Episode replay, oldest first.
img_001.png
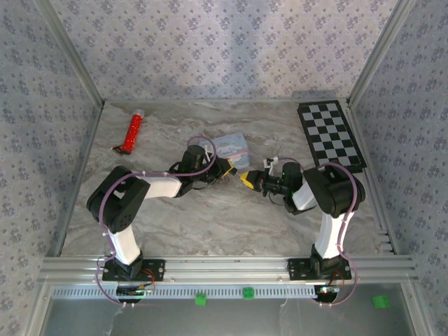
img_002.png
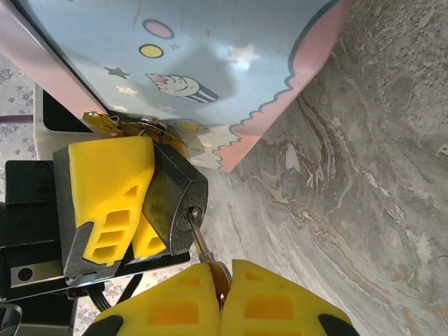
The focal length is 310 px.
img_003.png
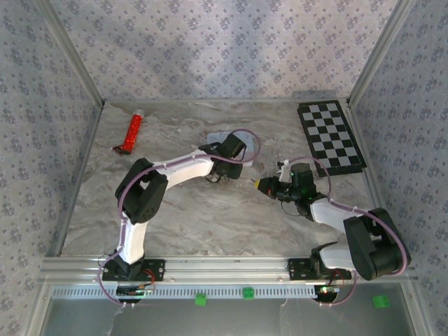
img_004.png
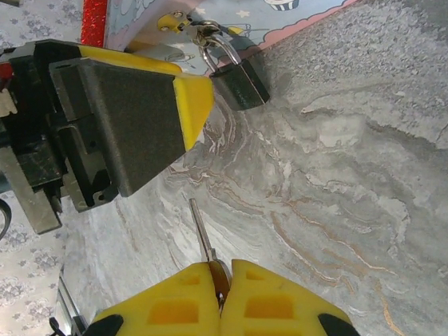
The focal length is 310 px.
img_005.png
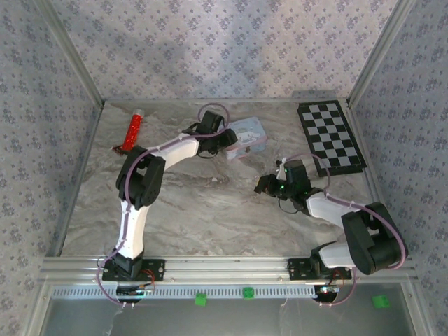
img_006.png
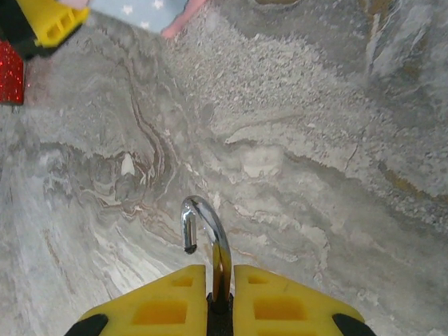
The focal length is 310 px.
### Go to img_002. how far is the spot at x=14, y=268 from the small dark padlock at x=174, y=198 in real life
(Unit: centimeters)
10.0 cm

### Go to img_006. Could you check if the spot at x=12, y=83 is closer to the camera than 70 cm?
yes

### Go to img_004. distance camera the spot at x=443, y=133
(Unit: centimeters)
11.6 cm

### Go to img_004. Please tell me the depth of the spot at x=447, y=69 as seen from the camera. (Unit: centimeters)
11.6 cm

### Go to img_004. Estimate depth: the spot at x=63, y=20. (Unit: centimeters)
70.2 cm

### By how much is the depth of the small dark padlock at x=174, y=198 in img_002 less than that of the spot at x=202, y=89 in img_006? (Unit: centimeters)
8.1 cm

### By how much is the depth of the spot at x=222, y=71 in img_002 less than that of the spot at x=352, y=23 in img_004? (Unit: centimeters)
7.8 cm

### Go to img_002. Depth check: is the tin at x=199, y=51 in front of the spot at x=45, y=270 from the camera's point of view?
yes

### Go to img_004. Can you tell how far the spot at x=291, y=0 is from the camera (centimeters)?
14.8 cm

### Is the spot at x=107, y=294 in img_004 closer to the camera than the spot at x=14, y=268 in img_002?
no

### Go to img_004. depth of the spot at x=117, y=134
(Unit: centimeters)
12.7 cm

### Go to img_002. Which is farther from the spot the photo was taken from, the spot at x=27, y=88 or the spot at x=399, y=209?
the spot at x=27, y=88

